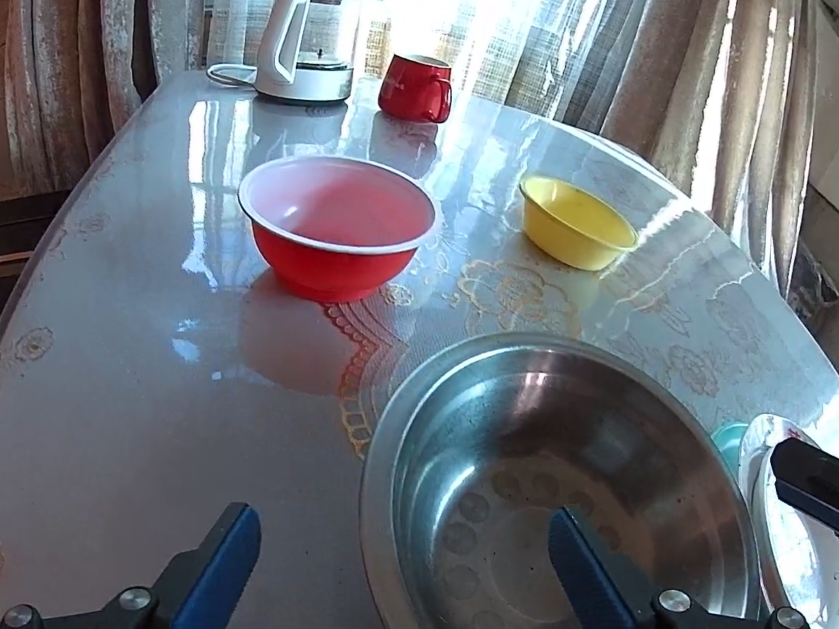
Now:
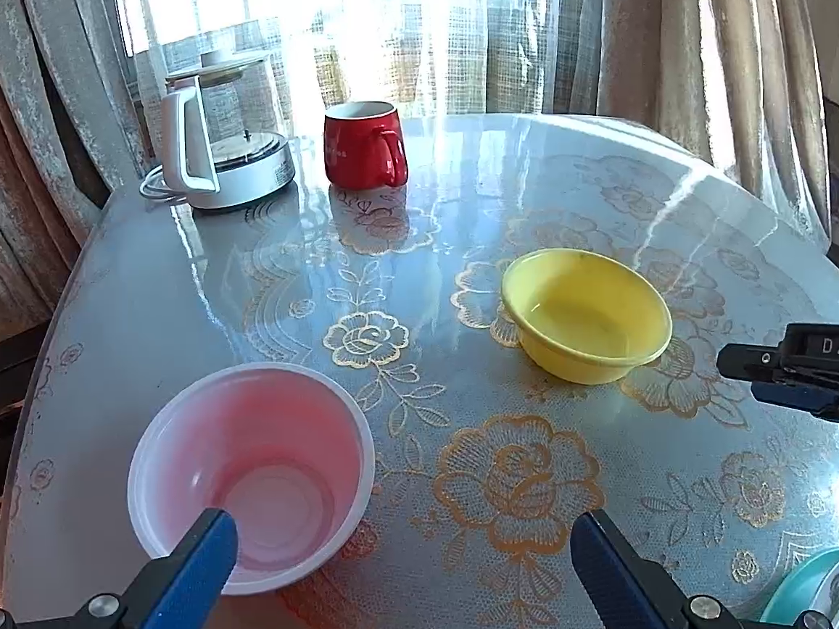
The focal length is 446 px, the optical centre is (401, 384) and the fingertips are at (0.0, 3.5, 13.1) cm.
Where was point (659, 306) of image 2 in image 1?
[632, 233]
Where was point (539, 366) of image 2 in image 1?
[536, 245]
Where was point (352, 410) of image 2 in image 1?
[424, 192]
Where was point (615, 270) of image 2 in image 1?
[603, 209]
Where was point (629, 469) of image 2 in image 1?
[600, 320]
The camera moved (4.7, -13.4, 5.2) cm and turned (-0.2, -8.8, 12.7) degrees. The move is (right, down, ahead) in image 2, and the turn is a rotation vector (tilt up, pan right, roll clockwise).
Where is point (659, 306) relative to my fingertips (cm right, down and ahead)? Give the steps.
Match in image 1: (632, 233)
Lens distortion: too large to triangulate
Depth ≈ 26.3 cm
Right of the camera ≈ 17.6 cm
Down from the camera ≈ -5.3 cm
Offset = (right, down, depth) - fingertips = (17.6, -5.3, 26.3) - (0.0, 3.5, 13.1) = (17.6, -8.8, 13.2) cm
Is that point where the fingertips would close? no
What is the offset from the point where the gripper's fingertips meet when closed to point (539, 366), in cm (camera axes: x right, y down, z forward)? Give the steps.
Match in image 1: (536, 245)
Lens distortion: too large to triangulate
Depth ≈ 27.6 cm
Right of the camera ≈ 8.9 cm
Down from the camera ≈ -1.2 cm
Offset = (right, down, depth) - fingertips = (8.9, -1.2, 27.6) - (0.0, 3.5, 13.1) = (8.9, -4.7, 14.5) cm
Is that point where the fingertips would close? no
